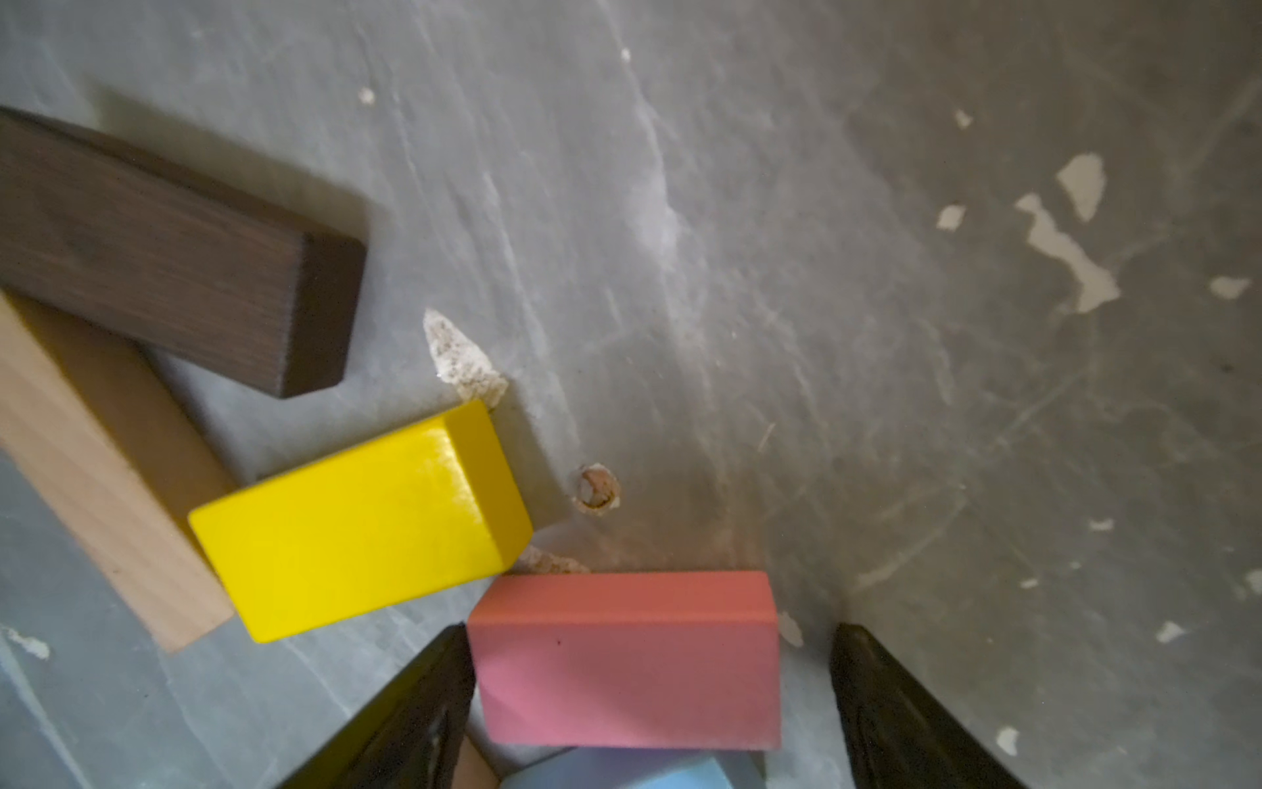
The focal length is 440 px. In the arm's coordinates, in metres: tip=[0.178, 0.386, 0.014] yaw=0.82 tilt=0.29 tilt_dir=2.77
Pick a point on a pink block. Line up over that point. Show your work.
Pink block: pixel (628, 659)
Where the gripper would land: (647, 650)
Gap right in the image ≈ -0.003 m
Gap up in the image ≈ 0.004 m
Image right, in the arm's axes = (cos(yaw), sin(yaw)) = (cos(0.82), sin(0.82)) = (0.682, 0.731)
Image up, in the arm's axes = (-sin(yaw), cos(yaw)) = (-0.731, 0.682)
Move = gap right × image right + gap up × image up = -0.003 × (0.682, 0.731) + 0.004 × (-0.731, 0.682) = (-0.005, 0.001) m
Target = tip + move = (0.178, 0.386) + (-0.005, 0.001) = (0.173, 0.387) m
Distance to move = √((-0.005)² + 0.001²) = 0.005 m
Lined up before moving (within 0.02 m)? 0.005 < 0.02, so yes
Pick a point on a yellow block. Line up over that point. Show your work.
Yellow block: pixel (362, 525)
Where the gripper would land: (647, 650)
Gap right in the image ≈ -0.054 m
Gap up in the image ≈ 0.028 m
Image right, in the arm's axes = (cos(yaw), sin(yaw)) = (cos(0.82), sin(0.82)) = (0.682, 0.731)
Image up, in the arm's axes = (-sin(yaw), cos(yaw)) = (-0.731, 0.682)
Move = gap right × image right + gap up × image up = -0.054 × (0.682, 0.731) + 0.028 × (-0.731, 0.682) = (-0.057, -0.020) m
Target = tip + move = (0.178, 0.386) + (-0.057, -0.020) = (0.121, 0.366) m
Distance to move = √((-0.057)² + (-0.020)²) = 0.060 m
Lined up before moving (within 0.02 m)? 0.060 ≥ 0.02, so no
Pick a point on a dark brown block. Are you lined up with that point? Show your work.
Dark brown block: pixel (171, 260)
Where the gripper would land: (647, 650)
Gap right in the image ≈ -0.082 m
Gap up in the image ≈ 0.074 m
Image right, in the arm's axes = (cos(yaw), sin(yaw)) = (cos(0.82), sin(0.82)) = (0.682, 0.731)
Image up, in the arm's axes = (-sin(yaw), cos(yaw)) = (-0.731, 0.682)
Move = gap right × image right + gap up × image up = -0.082 × (0.682, 0.731) + 0.074 × (-0.731, 0.682) = (-0.110, -0.009) m
Target = tip + move = (0.178, 0.386) + (-0.110, -0.009) = (0.068, 0.377) m
Distance to move = √((-0.110)² + (-0.009)²) = 0.110 m
Lined up (within 0.02 m)? 0.110 ≥ 0.02, so no
